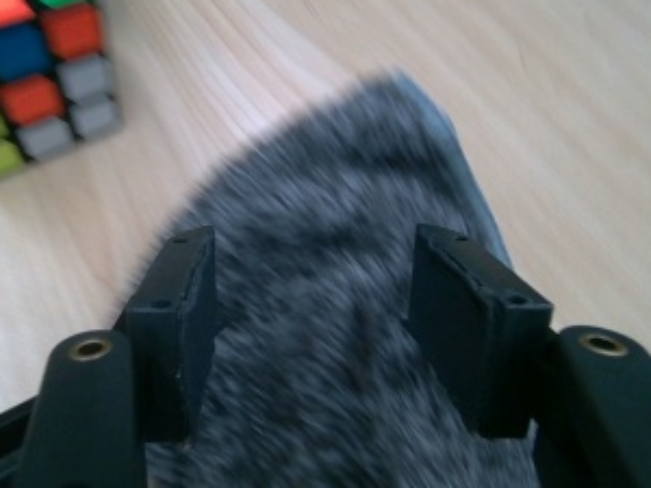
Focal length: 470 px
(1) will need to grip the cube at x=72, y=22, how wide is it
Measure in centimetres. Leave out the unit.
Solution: 1.5
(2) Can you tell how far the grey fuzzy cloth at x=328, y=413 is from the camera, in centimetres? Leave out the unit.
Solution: 13.4
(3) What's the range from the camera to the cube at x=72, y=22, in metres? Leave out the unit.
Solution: 0.137
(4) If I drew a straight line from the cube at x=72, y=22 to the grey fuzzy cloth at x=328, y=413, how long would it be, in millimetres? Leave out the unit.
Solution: 136
